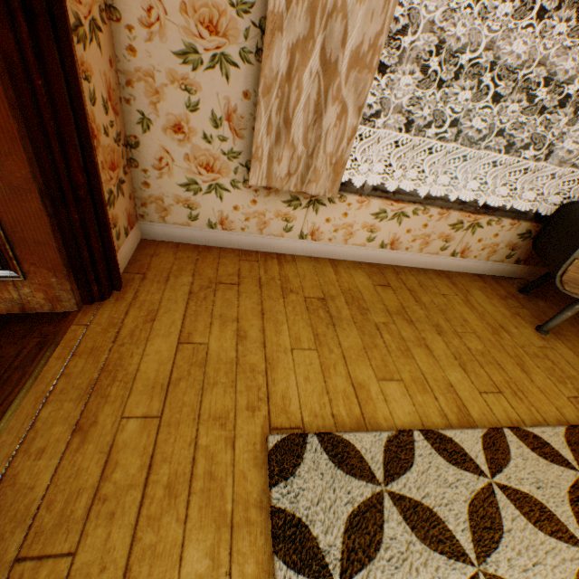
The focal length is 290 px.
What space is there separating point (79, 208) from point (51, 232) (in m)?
0.17

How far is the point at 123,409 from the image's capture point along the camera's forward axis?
136 centimetres

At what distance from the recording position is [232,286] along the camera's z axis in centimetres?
222

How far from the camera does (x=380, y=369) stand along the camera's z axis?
1.85m

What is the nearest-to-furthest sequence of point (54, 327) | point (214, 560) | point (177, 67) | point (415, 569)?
point (214, 560)
point (415, 569)
point (54, 327)
point (177, 67)

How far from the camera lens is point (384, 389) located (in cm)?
174

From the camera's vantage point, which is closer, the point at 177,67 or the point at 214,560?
the point at 214,560

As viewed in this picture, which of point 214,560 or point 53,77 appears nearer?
point 214,560

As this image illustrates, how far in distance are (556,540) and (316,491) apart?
3.51 feet

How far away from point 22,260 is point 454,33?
292cm

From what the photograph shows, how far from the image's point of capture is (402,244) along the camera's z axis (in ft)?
9.36

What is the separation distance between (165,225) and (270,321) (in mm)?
1267

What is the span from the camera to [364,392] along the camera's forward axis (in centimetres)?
170

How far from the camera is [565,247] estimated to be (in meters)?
2.27

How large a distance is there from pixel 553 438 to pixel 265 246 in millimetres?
2365

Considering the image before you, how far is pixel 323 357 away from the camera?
1.84 metres

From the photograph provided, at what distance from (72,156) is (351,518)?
1.99 m

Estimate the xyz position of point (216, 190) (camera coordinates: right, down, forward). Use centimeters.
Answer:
(-58, -79, 231)

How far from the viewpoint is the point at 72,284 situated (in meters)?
1.65

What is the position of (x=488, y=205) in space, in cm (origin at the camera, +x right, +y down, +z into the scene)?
(192, -81, 279)

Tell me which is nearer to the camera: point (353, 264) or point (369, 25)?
point (369, 25)

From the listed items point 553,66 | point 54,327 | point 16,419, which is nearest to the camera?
point 16,419

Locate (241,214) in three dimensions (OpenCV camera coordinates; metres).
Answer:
(-0.41, -0.63, 2.46)
